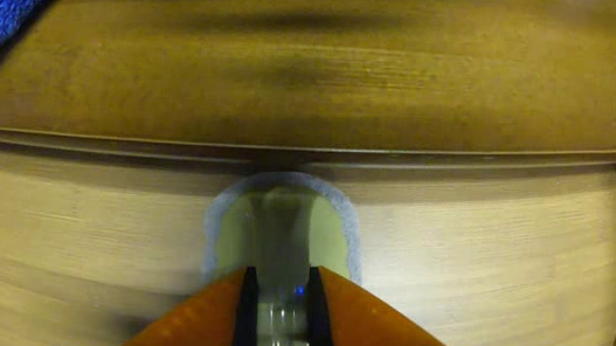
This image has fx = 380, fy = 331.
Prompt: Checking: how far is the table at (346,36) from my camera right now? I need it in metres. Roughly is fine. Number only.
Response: 0.10

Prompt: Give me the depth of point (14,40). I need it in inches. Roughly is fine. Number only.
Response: 4

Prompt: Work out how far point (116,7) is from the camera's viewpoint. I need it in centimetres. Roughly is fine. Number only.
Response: 10

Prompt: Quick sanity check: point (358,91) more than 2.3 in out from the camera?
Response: Yes.

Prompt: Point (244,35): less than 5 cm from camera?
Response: No.

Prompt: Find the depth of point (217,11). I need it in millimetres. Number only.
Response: 97

